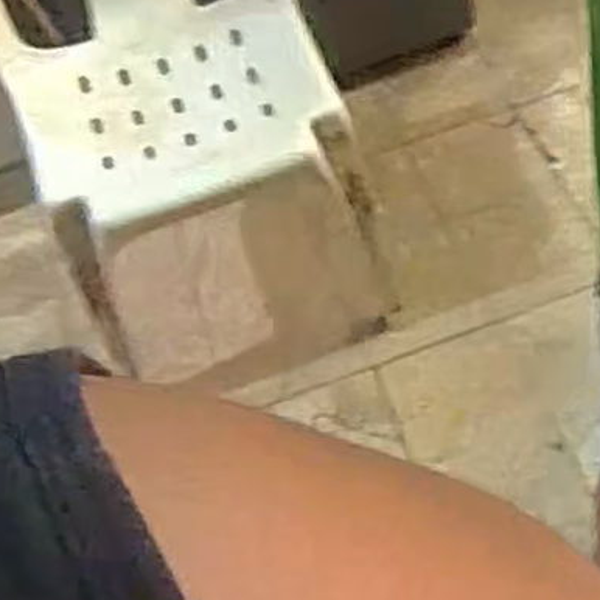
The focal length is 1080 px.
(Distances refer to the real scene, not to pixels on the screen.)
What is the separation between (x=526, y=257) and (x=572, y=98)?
12.41 inches

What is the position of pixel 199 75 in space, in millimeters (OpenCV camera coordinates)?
(-121, -283, 1413)

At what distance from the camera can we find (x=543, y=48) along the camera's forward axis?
5.867ft

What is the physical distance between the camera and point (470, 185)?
1661 millimetres

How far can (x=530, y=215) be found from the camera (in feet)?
5.297

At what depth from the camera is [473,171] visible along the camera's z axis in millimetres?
1675

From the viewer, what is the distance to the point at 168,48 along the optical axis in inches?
56.59

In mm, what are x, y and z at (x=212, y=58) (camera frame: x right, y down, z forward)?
(-107, -311, 1438)

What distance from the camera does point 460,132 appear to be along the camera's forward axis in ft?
5.612

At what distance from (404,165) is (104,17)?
0.507 meters

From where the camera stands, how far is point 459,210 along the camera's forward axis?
165.0cm

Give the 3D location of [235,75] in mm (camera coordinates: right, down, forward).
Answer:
(-76, -282, 1401)

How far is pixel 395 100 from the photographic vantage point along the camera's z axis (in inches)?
69.09

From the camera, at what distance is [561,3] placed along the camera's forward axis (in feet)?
5.998
